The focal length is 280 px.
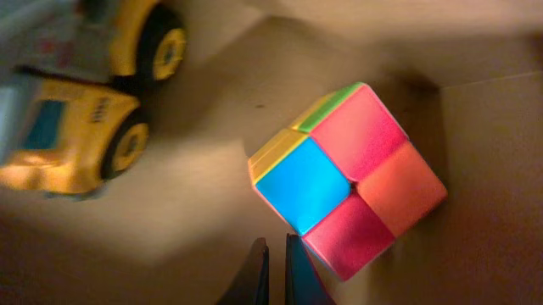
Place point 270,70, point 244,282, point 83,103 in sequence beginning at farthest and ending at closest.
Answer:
point 270,70
point 83,103
point 244,282

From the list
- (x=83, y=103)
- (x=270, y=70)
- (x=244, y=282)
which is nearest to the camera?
(x=244, y=282)

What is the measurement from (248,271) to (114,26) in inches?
3.67

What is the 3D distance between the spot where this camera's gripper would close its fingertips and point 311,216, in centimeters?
2.2

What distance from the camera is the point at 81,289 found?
0.143 m

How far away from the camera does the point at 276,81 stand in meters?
0.140

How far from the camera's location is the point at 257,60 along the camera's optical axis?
13.8 centimetres

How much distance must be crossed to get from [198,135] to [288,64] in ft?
0.191

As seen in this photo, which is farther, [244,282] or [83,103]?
[83,103]

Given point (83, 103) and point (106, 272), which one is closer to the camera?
point (83, 103)

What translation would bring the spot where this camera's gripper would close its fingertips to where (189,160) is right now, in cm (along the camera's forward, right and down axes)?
(4.6, -4.0, -3.0)

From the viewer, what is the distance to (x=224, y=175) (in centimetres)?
14.3

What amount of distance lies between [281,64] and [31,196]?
14.1 centimetres

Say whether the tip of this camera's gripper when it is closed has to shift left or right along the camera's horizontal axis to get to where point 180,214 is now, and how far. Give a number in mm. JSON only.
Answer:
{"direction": "left", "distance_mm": 46}

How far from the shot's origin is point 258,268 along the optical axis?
0.229 feet

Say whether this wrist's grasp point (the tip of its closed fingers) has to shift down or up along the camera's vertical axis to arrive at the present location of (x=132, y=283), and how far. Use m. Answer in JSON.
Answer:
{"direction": "down", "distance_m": 0.035}

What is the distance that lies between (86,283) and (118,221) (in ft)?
0.124

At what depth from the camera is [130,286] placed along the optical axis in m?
0.145

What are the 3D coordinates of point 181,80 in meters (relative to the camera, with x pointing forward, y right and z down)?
(0.136, -0.043, -0.035)

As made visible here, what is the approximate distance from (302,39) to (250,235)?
10.5cm

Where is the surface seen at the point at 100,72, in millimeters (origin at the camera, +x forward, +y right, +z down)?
(99, -61, -29)

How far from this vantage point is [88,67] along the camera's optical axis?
0.094 metres

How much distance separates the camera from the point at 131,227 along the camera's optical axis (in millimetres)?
142

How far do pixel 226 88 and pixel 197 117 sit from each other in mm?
20

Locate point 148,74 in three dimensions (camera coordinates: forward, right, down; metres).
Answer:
(0.117, -0.051, -0.033)

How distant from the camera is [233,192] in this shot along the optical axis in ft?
0.473
